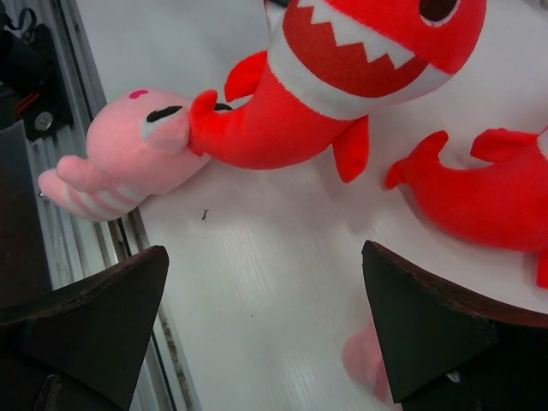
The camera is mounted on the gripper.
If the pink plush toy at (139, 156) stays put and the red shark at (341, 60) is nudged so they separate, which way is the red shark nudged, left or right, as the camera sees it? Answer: right
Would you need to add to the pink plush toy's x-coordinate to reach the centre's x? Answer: yes
